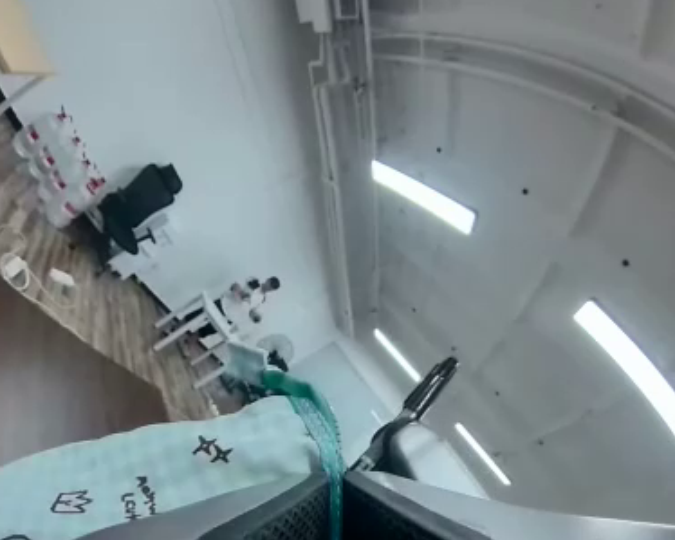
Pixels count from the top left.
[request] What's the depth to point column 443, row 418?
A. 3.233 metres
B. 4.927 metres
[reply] B. 4.927 metres
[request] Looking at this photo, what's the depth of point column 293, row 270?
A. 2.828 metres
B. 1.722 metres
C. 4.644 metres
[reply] C. 4.644 metres
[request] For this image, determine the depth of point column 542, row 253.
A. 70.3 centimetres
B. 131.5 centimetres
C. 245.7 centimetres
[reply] C. 245.7 centimetres
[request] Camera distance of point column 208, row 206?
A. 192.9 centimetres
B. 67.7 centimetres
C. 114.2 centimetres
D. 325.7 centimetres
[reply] D. 325.7 centimetres
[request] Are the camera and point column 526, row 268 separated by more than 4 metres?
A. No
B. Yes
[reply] A. No
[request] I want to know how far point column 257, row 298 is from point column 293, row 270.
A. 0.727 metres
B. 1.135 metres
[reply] B. 1.135 metres
